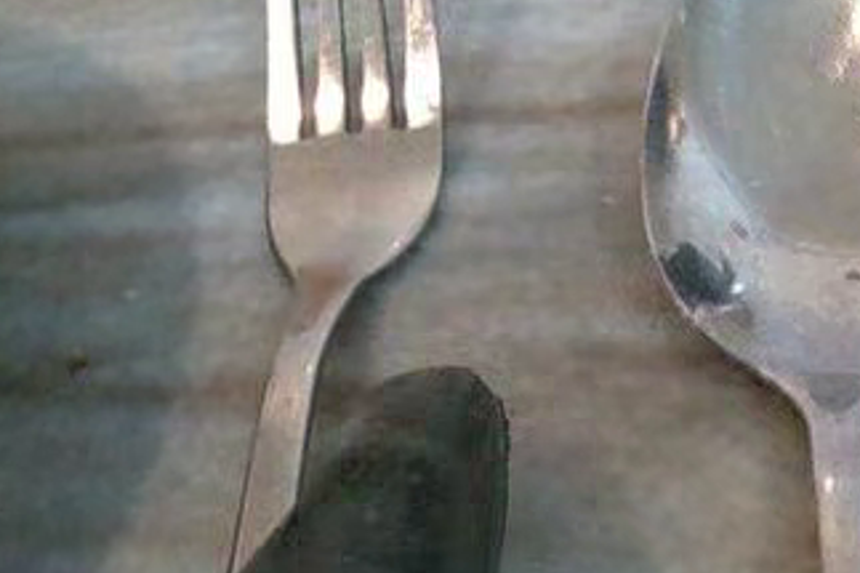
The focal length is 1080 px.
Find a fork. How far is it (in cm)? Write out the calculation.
Position in the image: (358, 161)
Endpoints: (270, 180), (438, 187)
Size in the image = √((438 - 270)² + (187 - 180)²) = 168 px
True size ≈ 2.0 cm
Depth = focal length × true size / size in the image = 1080 × 2.0 / 168 = 12.9 cm
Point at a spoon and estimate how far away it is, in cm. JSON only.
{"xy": [829, 121], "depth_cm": 11.7}
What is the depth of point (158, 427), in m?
0.11
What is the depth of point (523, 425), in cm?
10.6
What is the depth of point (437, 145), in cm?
12.8
